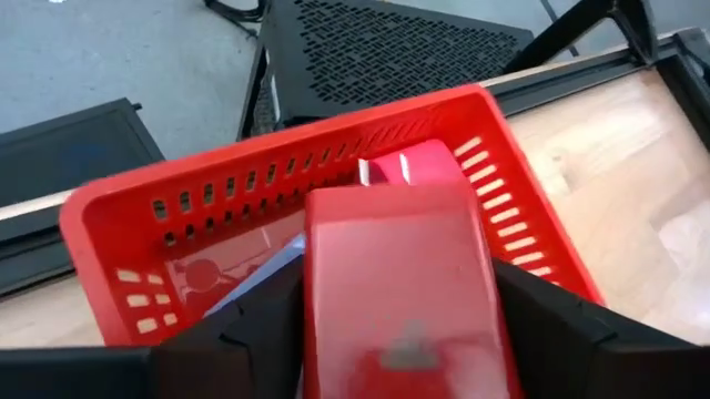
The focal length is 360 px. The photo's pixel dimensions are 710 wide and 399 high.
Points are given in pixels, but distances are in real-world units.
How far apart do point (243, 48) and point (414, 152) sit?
1.047 meters

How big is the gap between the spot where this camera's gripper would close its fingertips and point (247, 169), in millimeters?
53

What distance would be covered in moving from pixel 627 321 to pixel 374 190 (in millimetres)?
56

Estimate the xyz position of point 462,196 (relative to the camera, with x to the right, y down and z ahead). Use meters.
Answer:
(0.025, -0.002, 0.087)

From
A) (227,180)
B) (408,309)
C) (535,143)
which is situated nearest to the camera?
(408,309)

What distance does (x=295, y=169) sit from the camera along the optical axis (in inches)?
5.00

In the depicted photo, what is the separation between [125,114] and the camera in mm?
443

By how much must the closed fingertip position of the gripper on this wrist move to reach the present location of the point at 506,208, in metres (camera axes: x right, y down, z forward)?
(0.056, -0.017, 0.050)

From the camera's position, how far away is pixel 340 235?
83mm

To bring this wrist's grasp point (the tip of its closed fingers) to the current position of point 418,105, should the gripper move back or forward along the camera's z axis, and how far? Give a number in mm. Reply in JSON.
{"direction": "forward", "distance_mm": 23}

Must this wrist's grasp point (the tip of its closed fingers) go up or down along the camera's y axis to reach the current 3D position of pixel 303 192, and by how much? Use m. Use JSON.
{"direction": "up", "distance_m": 0.024}

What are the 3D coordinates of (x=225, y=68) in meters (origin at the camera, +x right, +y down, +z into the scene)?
(-0.370, -0.379, 1.000)

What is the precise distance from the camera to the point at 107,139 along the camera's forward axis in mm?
420

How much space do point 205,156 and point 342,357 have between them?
2.55 inches

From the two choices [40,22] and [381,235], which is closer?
[381,235]

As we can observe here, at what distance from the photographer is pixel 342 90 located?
50.2 centimetres

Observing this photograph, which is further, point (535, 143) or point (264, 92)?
point (264, 92)

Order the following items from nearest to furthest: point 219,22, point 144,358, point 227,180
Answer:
point 144,358 < point 227,180 < point 219,22

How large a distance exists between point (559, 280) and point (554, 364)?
92mm

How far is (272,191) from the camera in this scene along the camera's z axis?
0.437 feet

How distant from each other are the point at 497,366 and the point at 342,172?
0.308ft

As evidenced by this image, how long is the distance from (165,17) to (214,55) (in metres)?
0.164

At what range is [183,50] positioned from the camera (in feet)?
3.183

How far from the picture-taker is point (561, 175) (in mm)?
241

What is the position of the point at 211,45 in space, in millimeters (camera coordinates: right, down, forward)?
(-413, -444, 1005)

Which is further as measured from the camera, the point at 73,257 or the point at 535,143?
the point at 535,143

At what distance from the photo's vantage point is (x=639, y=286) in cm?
23.8
